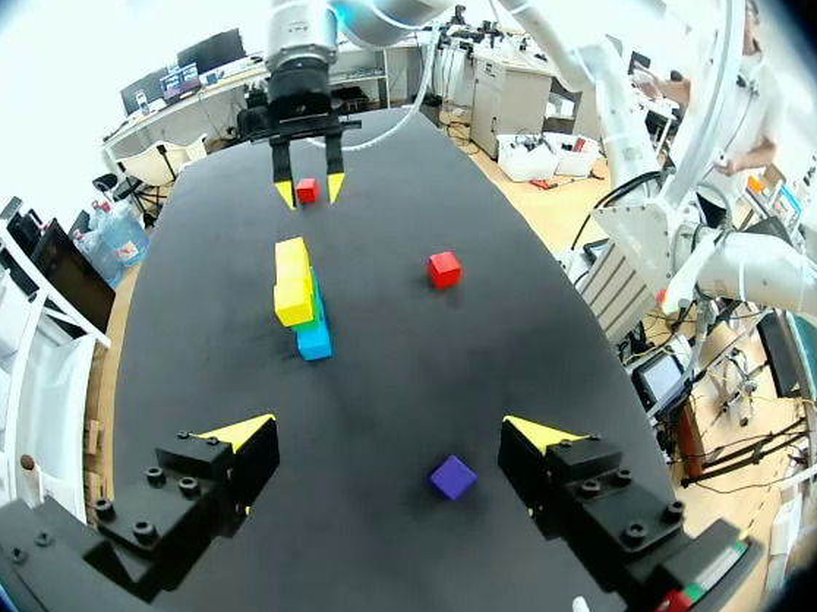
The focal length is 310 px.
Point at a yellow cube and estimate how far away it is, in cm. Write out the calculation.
Pixel: (293, 293)
Edges: (293, 278), (293, 325)
Size in the image = 325 − 278 = 47 px
Actual size ≈ 4.5 cm
Depth = focal length × actual size / size in the image = 310 × 4.5 / 47 = 29.7 cm
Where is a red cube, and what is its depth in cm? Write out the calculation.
Pixel: (442, 264)
Edges: (439, 253), (450, 286)
Size in the image = √((450 − 439)² + (286 − 253)²) = 35 px
Actual size ≈ 4.3 cm
Depth = focal length × actual size / size in the image = 310 × 4.3 / 35 = 38.1 cm
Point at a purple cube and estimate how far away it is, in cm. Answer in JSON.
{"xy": [453, 478], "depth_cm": 23.4}
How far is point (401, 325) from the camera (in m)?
0.36
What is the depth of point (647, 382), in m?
0.66
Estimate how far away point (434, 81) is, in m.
2.21
